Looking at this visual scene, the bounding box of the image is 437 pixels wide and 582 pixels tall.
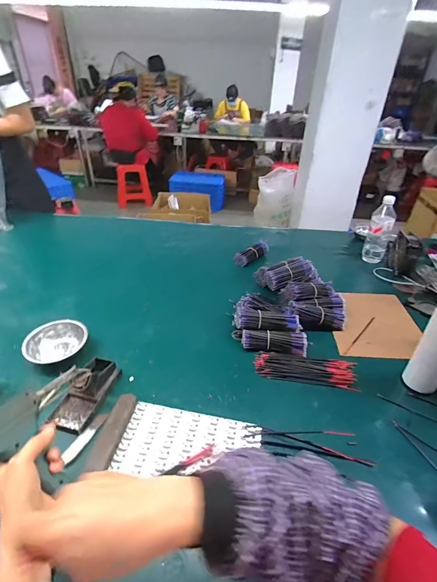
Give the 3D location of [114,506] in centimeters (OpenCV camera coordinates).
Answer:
(-8.0, 16.7, 24.2)

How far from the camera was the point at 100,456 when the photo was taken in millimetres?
511

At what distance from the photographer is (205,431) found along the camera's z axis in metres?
0.559

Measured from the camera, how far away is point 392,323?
80.7 cm

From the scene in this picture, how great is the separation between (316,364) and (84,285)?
3.462ft

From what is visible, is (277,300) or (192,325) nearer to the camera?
(277,300)

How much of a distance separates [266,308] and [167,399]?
33.4cm

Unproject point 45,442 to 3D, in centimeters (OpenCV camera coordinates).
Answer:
(-22.2, 19.5, 40.3)

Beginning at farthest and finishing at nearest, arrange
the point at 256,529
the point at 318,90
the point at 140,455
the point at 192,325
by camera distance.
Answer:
the point at 318,90 > the point at 192,325 > the point at 140,455 > the point at 256,529

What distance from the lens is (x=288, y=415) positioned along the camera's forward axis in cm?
60.9

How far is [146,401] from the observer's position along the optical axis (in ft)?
1.982

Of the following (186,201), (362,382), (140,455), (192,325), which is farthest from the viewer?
(186,201)

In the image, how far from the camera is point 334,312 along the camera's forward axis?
78.7cm

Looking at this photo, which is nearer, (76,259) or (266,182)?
(76,259)

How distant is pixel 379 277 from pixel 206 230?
63.6 cm

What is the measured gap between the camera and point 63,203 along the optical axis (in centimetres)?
192.9

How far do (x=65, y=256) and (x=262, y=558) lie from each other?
1.342 metres

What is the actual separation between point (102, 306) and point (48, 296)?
236 mm

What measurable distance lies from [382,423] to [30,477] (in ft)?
1.878

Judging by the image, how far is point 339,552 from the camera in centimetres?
26.5

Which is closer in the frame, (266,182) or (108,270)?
(108,270)

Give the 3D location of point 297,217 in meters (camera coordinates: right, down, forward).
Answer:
(0.587, -0.549, 2.338)

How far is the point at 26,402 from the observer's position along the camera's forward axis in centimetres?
43.4
